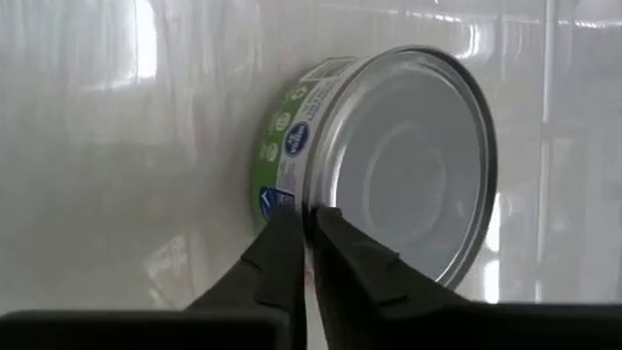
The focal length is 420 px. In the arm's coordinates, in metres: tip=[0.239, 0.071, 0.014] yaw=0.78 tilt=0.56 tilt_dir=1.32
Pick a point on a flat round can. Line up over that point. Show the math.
Flat round can: pixel (401, 164)
Where the gripper would land: (261, 206)
Error right in the image ≈ 0.036 m
Error up in the image ≈ 0.014 m
Image right, in the arm's axes = (cos(yaw), sin(yaw)) = (cos(0.78), sin(0.78)) = (0.711, 0.703)
Image up, in the arm's axes = (-sin(yaw), cos(yaw)) = (-0.703, 0.711)
Move = error right × image right + error up × image up = 0.036 × (0.711, 0.703) + 0.014 × (-0.703, 0.711) = (0.016, 0.035) m
New position = tip + move = (0.239, 0.071) + (0.016, 0.035) = (0.255, 0.106) m
Length of the move = √(0.016² + 0.035²) = 0.038 m
Lined up to begin with (within 0.02 m)? 0.038 ≥ 0.02, so no
